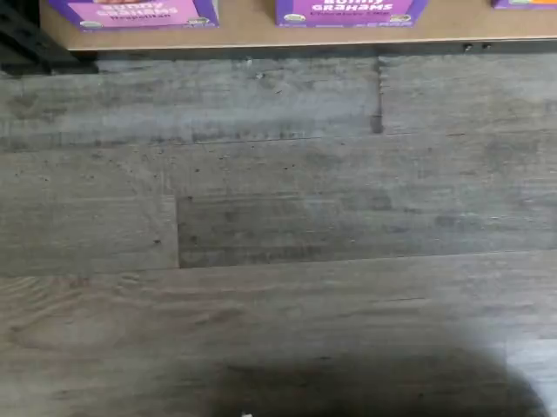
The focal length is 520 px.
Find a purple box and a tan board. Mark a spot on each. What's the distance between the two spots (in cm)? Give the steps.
Purple box: at (393, 15), depth: about 49.7 cm
Tan board: at (246, 19), depth: about 53.2 cm
Difference across the image: about 14.2 cm
Depth difference = 53.2 - 49.7 = 3.5 cm
Distance = sqrt(difference across the image^2 + depth difference^2) = sqrt(14.2^2 + 3.5^2) = 14.6 cm
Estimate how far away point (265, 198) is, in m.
0.602
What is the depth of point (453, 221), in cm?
60.2
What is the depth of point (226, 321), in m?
0.601
